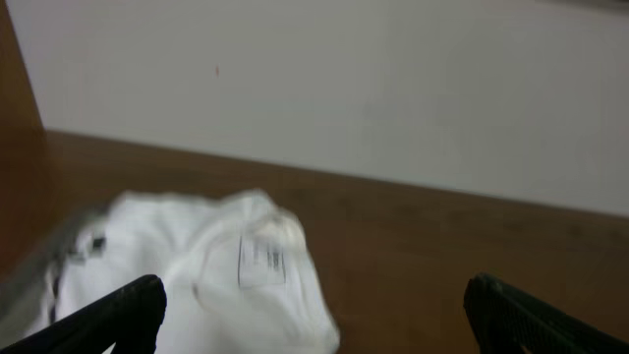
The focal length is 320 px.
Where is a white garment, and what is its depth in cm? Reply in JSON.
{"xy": [212, 245], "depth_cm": 28.9}
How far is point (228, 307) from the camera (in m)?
0.25
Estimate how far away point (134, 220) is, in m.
0.27
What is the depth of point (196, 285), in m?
0.26
